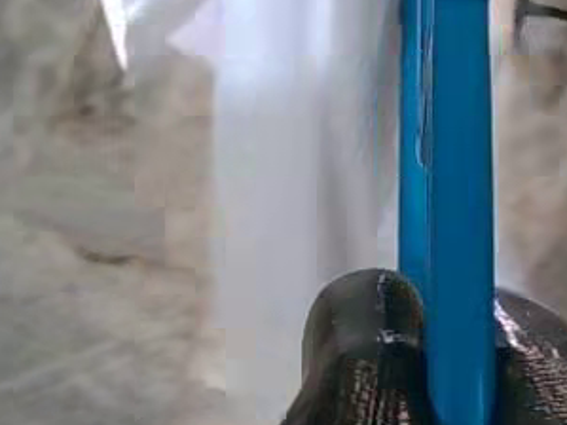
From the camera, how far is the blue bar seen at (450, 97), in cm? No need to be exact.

7

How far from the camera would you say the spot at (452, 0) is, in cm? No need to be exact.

8

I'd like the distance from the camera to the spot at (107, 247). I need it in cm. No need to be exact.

106

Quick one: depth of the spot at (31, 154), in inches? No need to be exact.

47

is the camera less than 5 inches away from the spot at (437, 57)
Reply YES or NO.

YES

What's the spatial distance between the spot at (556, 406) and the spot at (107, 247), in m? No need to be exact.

1.03

